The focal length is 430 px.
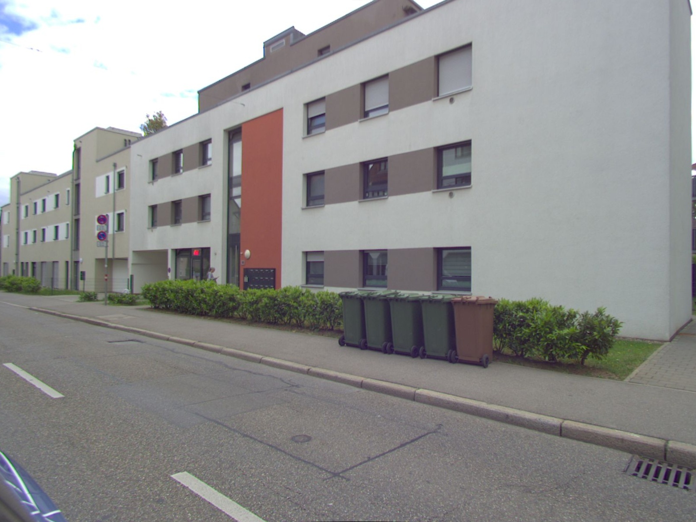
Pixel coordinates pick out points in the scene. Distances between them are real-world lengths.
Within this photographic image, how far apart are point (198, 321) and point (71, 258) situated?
30.3m

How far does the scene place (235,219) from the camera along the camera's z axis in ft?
72.2

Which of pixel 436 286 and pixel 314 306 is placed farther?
pixel 436 286

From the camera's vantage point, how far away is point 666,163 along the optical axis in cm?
923

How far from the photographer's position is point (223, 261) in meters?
21.5

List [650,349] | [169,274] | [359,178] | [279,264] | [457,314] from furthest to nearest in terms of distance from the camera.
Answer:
[169,274] > [279,264] > [359,178] > [650,349] > [457,314]

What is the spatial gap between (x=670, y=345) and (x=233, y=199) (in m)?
18.0

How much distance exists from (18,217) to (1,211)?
881cm

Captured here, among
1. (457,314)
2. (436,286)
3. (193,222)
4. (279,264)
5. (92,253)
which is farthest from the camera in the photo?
(92,253)

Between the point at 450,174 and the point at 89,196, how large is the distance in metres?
32.0

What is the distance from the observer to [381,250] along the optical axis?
1456 centimetres

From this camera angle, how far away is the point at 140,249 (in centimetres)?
2777

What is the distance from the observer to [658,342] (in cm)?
923

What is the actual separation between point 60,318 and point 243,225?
25.8 feet

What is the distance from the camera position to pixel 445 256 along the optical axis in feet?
44.0

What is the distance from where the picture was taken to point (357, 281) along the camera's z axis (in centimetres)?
1529

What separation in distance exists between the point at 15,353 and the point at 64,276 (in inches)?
1397

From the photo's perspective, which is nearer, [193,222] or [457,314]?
[457,314]

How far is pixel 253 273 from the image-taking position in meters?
19.3

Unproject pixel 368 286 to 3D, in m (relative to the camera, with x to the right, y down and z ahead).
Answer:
(0.73, 0.89, 15.49)

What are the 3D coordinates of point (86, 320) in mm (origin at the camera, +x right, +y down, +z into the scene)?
(-8322, 1852, 14107)

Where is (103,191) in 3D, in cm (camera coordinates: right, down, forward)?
(-1823, -506, 3289)

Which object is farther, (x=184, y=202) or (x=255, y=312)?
(x=184, y=202)
